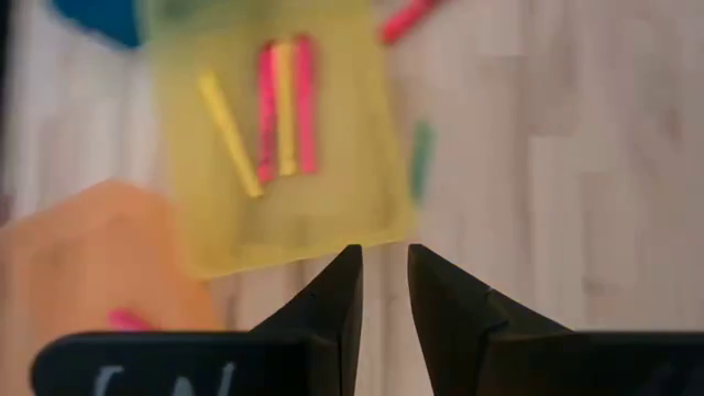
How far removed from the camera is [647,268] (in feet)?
1.063

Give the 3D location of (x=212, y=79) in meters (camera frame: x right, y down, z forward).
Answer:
(-0.139, -0.119, 0.347)

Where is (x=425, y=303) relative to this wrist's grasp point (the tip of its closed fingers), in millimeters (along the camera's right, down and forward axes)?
(7, 6, -23)

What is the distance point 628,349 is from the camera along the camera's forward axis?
3.4 cm

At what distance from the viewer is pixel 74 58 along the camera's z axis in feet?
1.192

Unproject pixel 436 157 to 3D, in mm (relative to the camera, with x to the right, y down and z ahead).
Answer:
(77, -42, 339)

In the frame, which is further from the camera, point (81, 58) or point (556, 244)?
point (81, 58)

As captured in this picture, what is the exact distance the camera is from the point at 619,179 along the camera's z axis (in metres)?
0.330

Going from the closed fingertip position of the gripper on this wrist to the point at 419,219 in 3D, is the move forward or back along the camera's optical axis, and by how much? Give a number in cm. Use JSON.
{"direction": "forward", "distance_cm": 22.6}

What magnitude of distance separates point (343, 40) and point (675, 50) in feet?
1.043

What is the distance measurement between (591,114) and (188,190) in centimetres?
39.0

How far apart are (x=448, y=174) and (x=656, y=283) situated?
214mm

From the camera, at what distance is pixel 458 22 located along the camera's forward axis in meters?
0.348

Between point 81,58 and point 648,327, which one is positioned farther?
point 81,58

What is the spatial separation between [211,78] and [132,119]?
0.302 feet

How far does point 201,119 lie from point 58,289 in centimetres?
21.7

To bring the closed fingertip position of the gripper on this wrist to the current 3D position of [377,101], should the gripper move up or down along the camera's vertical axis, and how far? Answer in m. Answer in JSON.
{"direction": "up", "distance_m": 0.116}

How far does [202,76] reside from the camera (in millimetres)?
353

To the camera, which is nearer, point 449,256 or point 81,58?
point 449,256

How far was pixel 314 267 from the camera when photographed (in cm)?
33.7

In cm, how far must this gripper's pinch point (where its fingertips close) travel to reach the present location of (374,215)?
22.8

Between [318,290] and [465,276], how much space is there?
33mm

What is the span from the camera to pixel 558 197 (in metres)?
0.332

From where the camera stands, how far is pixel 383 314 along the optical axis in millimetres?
331

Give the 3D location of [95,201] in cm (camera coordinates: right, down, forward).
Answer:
(-25.5, 0.0, 34.6)
